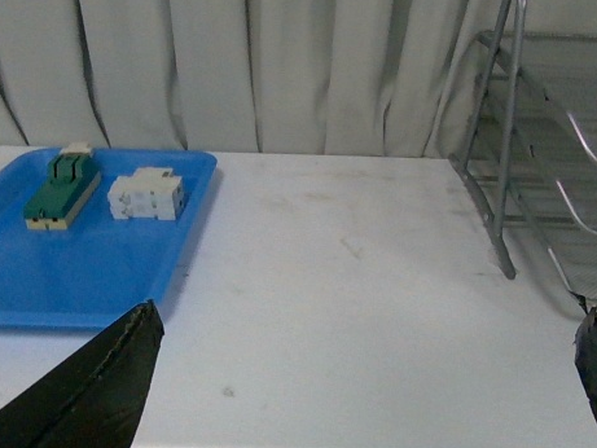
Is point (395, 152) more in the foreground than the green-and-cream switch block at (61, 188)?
no
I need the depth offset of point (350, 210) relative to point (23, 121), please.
approximately -10.2 cm
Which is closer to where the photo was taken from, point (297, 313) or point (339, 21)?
point (297, 313)
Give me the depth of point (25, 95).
approximately 72.0 cm
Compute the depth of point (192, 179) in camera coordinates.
approximately 69.7 cm
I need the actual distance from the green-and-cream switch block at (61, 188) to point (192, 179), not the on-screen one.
approximately 16.0 cm
